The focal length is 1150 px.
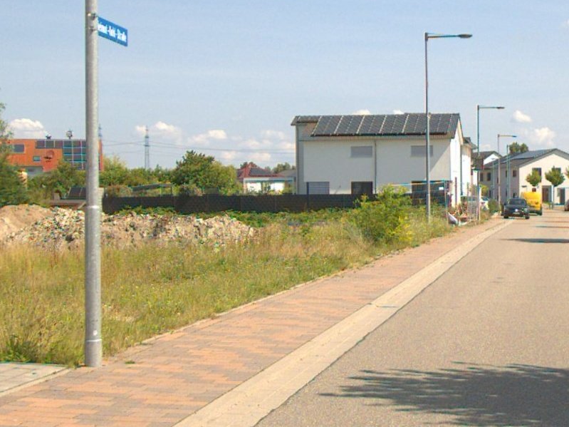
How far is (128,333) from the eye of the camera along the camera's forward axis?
12.0 m

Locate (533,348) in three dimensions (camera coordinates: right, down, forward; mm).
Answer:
(2540, 1323, 11610)

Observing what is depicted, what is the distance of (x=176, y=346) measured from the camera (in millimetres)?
11443

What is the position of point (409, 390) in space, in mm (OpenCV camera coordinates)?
(999, 1342, 9121)

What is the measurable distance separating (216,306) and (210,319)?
84cm

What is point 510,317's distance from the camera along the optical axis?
1439 centimetres

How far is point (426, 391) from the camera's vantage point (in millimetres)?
9081

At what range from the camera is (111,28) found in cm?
1045

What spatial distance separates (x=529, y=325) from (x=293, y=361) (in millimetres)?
4123

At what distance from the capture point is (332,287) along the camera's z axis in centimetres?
1852

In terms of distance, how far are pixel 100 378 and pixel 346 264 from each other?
558 inches

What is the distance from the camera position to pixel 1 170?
71935 mm

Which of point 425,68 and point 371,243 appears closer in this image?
point 371,243

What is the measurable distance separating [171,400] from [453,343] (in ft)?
14.1

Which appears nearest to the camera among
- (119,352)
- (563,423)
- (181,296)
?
(563,423)

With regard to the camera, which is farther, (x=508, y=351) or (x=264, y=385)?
(x=508, y=351)

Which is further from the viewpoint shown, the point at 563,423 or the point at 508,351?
the point at 508,351

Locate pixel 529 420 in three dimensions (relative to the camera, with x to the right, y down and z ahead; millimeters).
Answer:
(1714, 1381, 7959)

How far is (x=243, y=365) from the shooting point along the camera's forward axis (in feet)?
34.0

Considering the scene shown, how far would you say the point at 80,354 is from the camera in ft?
34.1

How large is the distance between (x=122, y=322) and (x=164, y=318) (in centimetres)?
68

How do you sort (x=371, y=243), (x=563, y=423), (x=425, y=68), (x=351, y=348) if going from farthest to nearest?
(x=425, y=68), (x=371, y=243), (x=351, y=348), (x=563, y=423)

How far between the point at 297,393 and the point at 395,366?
1631mm
